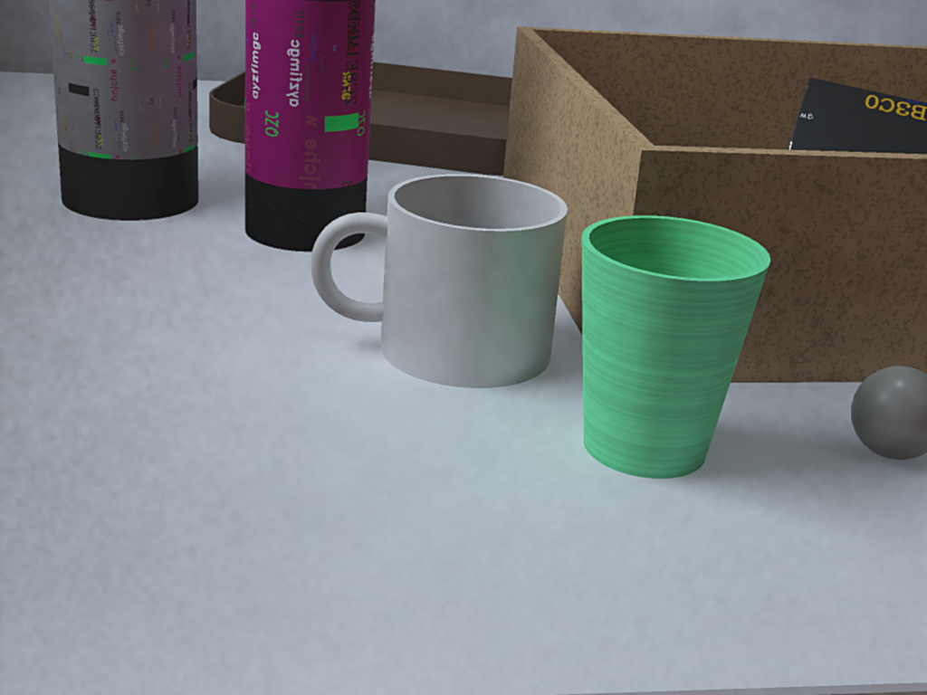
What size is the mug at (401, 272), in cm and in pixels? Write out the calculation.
True size ≈ 12.3 cm
Endpoints: (310, 262), (557, 291)
Size in pixels = √((557 − 310)² + (291 − 262)²) = 249 px
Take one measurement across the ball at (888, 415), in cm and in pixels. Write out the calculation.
True size ≈ 4.1 cm
Endpoints: (888, 367), (888, 458)
Size in pixels = 458 − 367 = 91 px
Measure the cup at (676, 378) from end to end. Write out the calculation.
True size ≈ 11.6 cm
Endpoints: (676, 218), (676, 477)
Size in pixels = 477 − 218 = 259 px
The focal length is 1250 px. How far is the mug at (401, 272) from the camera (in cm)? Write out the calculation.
Depth = focal length × true size ÷ size in pixels = 1250 × 12.3 ÷ 249 = 61.7 cm
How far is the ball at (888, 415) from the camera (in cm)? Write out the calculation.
Depth = focal length × true size ÷ size in pixels = 1250 × 4.1 ÷ 91 = 56.3 cm
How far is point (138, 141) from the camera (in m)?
0.770
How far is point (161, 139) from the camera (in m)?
0.777
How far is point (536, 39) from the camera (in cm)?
80.7
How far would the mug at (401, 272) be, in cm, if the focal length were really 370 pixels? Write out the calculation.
Depth = focal length × true size ÷ size in pixels = 370 × 12.3 ÷ 249 = 18.3 cm
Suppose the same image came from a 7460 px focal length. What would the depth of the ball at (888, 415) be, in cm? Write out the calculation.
Depth = focal length × true size ÷ size in pixels = 7460 × 4.1 ÷ 91 = 336.1 cm
